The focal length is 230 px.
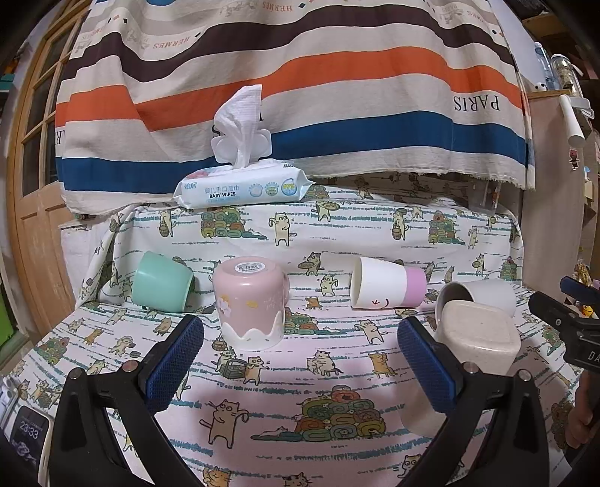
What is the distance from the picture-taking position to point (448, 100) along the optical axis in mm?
307

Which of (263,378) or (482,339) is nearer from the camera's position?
(482,339)

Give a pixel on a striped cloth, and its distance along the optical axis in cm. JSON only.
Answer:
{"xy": [300, 93], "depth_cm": 35.1}

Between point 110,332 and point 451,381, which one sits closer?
point 451,381

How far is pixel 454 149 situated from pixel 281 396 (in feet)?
1.752

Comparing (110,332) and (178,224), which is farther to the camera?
(178,224)

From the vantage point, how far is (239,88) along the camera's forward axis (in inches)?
13.58

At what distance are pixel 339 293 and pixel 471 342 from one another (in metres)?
0.285

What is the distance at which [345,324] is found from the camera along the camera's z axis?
0.993 ft

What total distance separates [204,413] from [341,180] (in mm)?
499

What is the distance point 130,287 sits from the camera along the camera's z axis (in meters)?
0.358

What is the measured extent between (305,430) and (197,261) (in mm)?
315

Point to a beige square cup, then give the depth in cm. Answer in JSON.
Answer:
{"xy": [476, 341], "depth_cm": 10.3}

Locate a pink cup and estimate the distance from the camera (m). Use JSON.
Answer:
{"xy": [249, 301], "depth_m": 0.231}

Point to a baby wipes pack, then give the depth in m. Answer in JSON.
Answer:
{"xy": [242, 187], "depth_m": 0.330}

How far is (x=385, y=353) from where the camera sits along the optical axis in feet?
0.795

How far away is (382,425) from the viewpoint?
5.77 inches

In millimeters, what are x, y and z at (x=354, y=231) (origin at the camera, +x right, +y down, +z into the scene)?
(90, -31, 364)

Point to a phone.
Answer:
(27, 434)

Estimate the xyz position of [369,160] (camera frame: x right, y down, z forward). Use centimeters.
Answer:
(13.3, -17.0, 39.8)

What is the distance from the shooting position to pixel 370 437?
0.135 m

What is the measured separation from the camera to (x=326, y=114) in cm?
36.6

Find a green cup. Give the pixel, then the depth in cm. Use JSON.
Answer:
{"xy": [161, 281], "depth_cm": 30.5}
